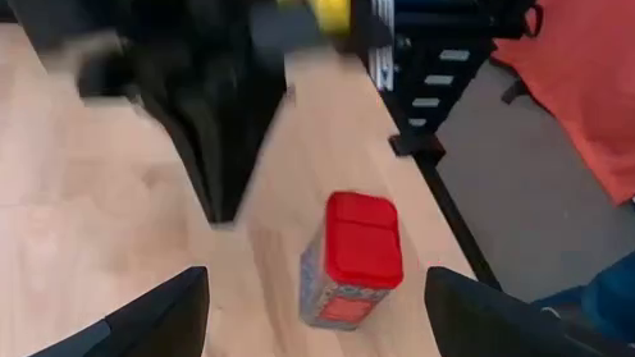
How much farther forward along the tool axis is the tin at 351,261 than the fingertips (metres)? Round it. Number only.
0.12

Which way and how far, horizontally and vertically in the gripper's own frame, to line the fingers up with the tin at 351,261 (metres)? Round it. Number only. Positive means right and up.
[0.03, -0.05]

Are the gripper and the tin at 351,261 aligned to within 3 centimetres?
No.

